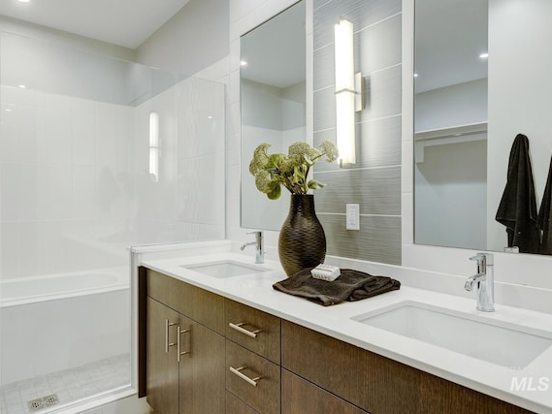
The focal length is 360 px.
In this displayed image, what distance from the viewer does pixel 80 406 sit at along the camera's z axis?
6.11 ft

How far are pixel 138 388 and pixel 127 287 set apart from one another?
551 millimetres

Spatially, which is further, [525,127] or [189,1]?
[189,1]

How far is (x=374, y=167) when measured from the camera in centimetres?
151

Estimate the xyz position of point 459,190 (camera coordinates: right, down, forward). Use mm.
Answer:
(642, -58, 1278)

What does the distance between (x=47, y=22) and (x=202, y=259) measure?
8.60 ft

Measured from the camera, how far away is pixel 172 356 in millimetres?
1668

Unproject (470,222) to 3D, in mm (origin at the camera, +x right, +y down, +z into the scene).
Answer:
(662, 53, 1246)

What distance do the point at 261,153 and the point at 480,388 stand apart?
120cm

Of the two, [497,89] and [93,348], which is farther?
[93,348]

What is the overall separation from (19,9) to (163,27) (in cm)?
109

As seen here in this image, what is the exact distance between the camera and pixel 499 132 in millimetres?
1187

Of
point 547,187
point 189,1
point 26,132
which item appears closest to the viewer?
point 547,187

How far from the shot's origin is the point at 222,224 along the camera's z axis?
7.72 ft

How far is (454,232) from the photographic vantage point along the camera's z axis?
1276 millimetres

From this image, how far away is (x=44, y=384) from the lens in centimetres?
190

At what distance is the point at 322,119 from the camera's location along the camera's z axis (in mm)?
1734

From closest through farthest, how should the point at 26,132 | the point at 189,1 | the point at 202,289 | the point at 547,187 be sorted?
the point at 547,187, the point at 202,289, the point at 26,132, the point at 189,1

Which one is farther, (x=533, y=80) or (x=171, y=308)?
(x=171, y=308)

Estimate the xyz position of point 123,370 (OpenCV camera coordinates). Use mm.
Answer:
(-865, 931, 2036)

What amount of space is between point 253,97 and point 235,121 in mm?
209

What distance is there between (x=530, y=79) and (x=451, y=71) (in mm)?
250

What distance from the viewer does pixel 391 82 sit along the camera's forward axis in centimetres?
145
